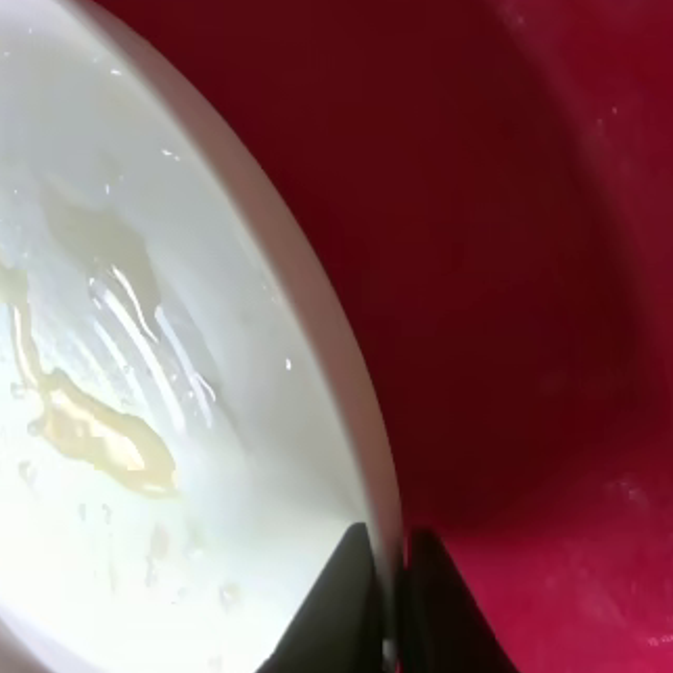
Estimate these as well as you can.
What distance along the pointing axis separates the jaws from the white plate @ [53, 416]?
4.0 cm
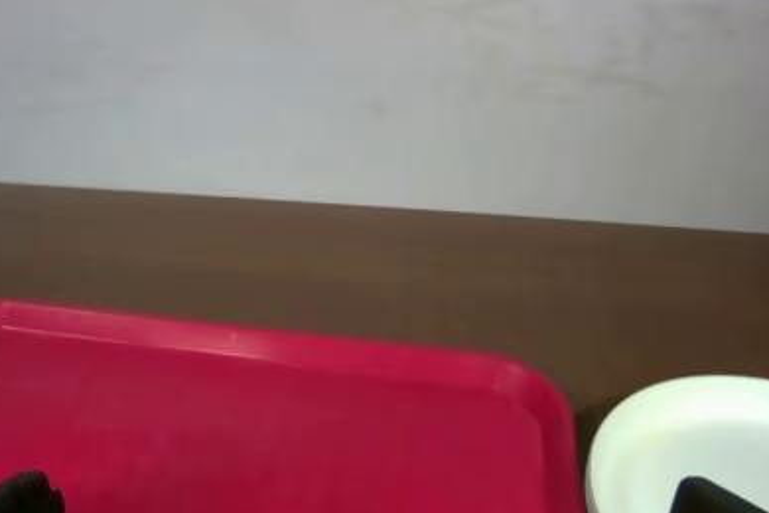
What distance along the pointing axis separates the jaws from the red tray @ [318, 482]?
17.3 cm
